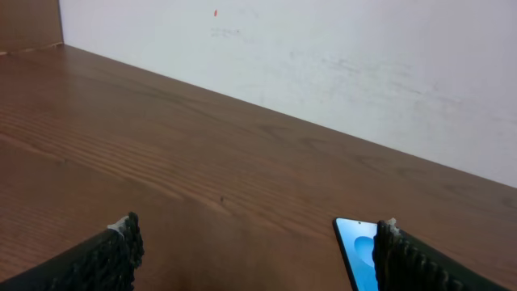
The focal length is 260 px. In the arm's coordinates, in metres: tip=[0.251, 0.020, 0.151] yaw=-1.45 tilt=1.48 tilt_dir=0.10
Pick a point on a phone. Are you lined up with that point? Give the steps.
Phone: at (356, 231)
Going straight down, the gripper lands: below the image
Offset right in the image ≈ 0.172 m
Offset up in the image ≈ 0.170 m
Image right, in the arm's axes = (cos(yaw), sin(yaw)) = (cos(-1.45), sin(-1.45)) = (0.121, -0.993)
Image up, in the arm's axes = (-sin(yaw), cos(yaw)) = (0.993, 0.121)
Move = offset right · image right + offset up · image up = 0.172 · (0.121, -0.993) + 0.170 · (0.993, 0.121) = (0.190, -0.150) m
Target = tip + move = (0.251, 0.020) + (0.190, -0.150) = (0.441, -0.130) m
Length of the move = √(0.190² + (-0.150)²) = 0.242 m
Lined up (within 0.02 m)? 0.242 ≥ 0.02, so no
